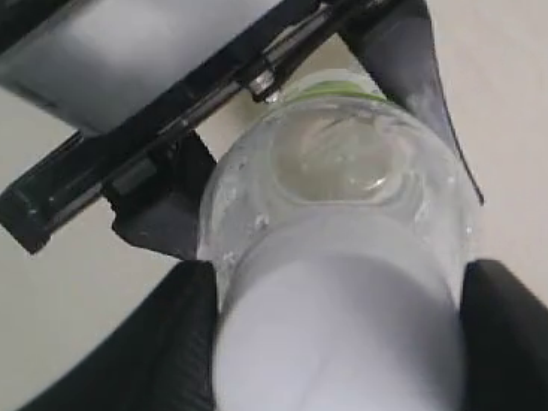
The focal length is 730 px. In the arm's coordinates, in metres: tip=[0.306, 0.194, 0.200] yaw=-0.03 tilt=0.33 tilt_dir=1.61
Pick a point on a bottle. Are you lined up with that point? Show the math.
Bottle: pixel (306, 408)
Spot straight below the gripper: (336, 169)
Offset right in the image ≈ -0.004 m
Offset up in the image ≈ 0.005 m (measured parallel to the ground, though from here the point appears below the landing spot)
Image right, in the arm's axes = (cos(yaw), sin(yaw)) = (cos(-0.03), sin(-0.03)) = (1.000, -0.030)
Image up, in the arm's axes = (-sin(yaw), cos(yaw)) = (0.030, 1.000)
Move = offset right * image right + offset up * image up = -0.004 * (1.000, -0.030) + 0.005 * (0.030, 1.000) = (-0.004, 0.005) m
Target = tip + move = (0.306, 0.194) + (-0.004, 0.005) = (0.302, 0.199) m
Distance to move = sqrt((-0.004)^2 + 0.005^2) = 0.006 m
Lined up (within 0.02 m)? 0.006 < 0.02, so yes
